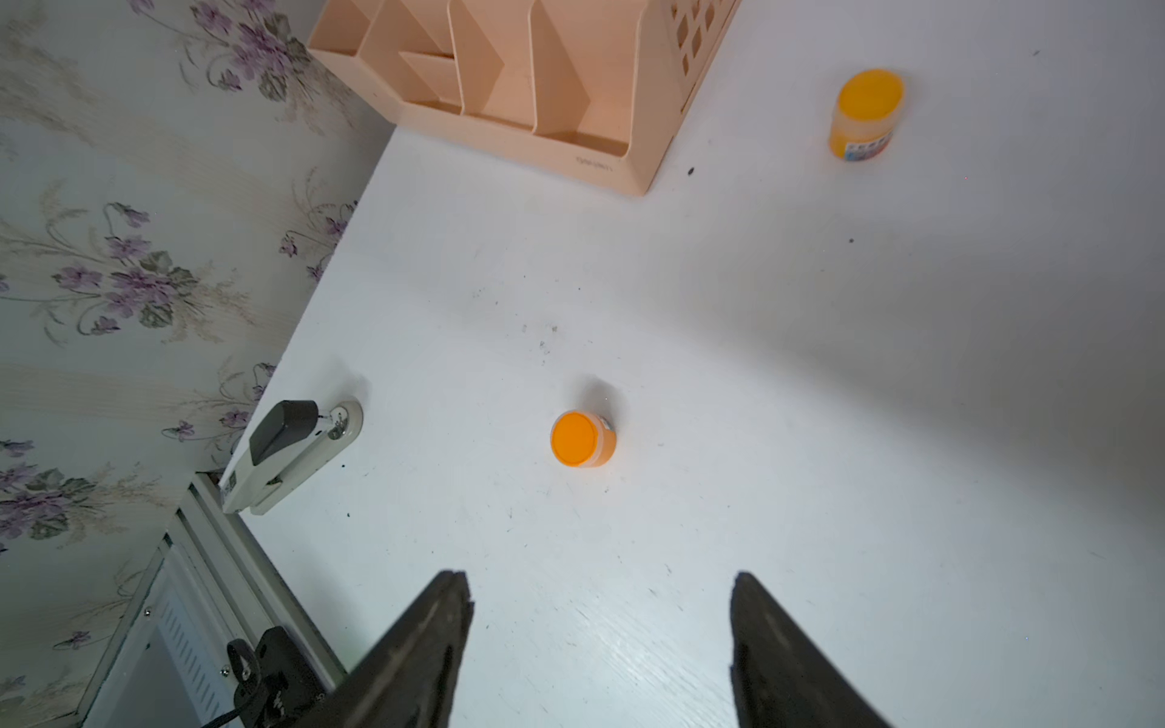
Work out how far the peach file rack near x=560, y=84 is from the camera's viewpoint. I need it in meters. 0.301 m
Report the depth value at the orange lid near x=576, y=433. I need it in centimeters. 25.1 cm
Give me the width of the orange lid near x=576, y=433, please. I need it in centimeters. 3.0 cm
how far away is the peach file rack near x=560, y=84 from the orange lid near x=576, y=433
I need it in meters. 0.237 m
